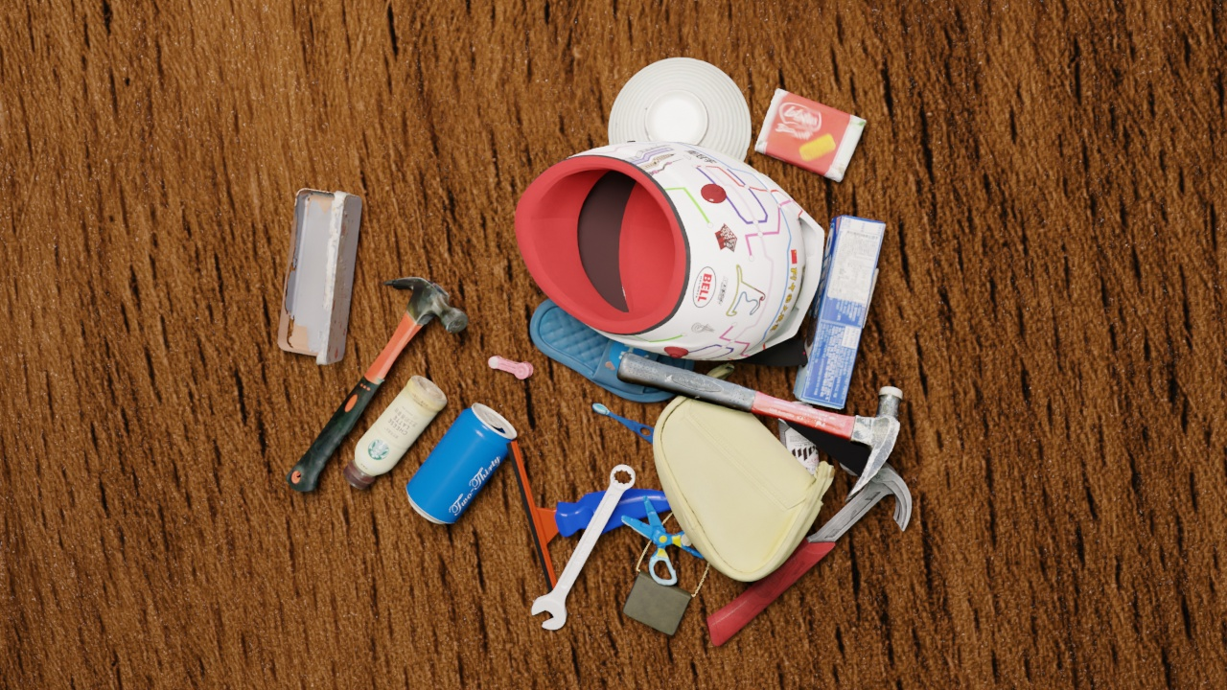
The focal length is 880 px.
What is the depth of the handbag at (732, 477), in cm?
105.1
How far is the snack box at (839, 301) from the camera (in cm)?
105.6
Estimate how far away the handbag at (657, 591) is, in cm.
112.4
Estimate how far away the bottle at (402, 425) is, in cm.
113.7
